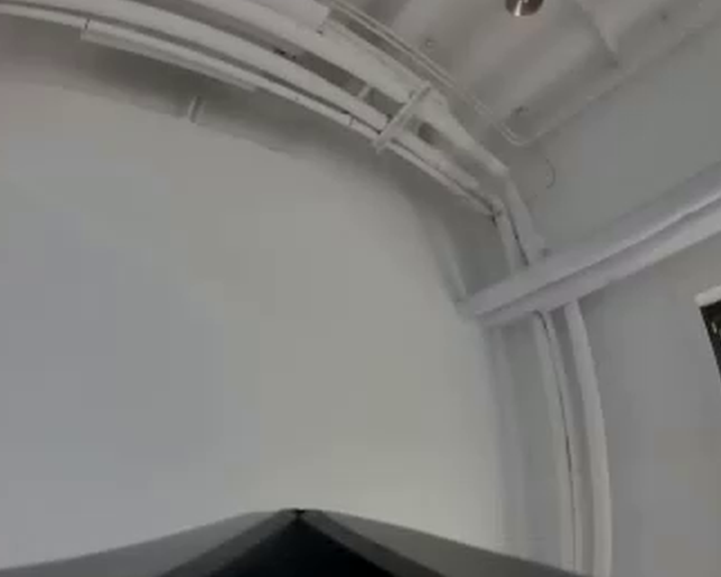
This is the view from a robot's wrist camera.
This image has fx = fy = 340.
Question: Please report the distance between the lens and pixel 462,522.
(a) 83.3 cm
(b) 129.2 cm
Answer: b

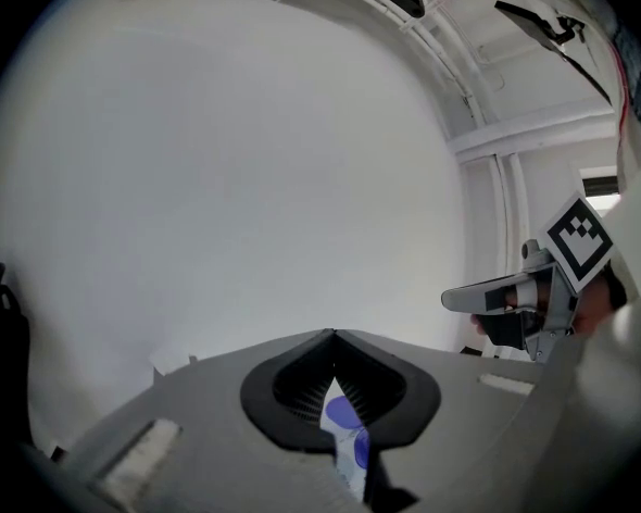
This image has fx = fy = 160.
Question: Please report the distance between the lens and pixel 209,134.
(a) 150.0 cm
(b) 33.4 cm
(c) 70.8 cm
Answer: b

